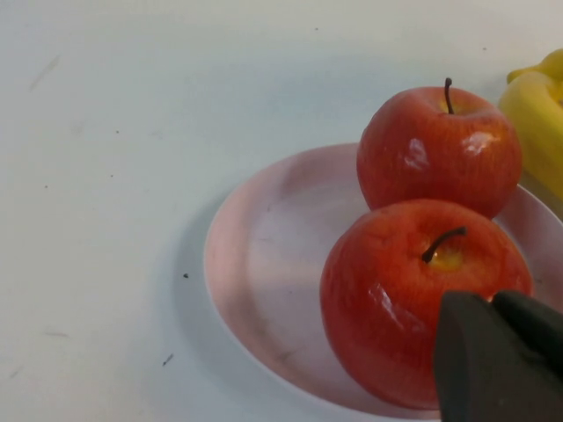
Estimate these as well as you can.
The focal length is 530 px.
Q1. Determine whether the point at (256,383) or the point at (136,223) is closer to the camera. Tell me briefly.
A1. the point at (256,383)

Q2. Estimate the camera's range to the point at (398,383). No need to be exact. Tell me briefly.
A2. Depth: 189 millimetres.

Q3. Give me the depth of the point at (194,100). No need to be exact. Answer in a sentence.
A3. It's roughly 401 millimetres from the lens.

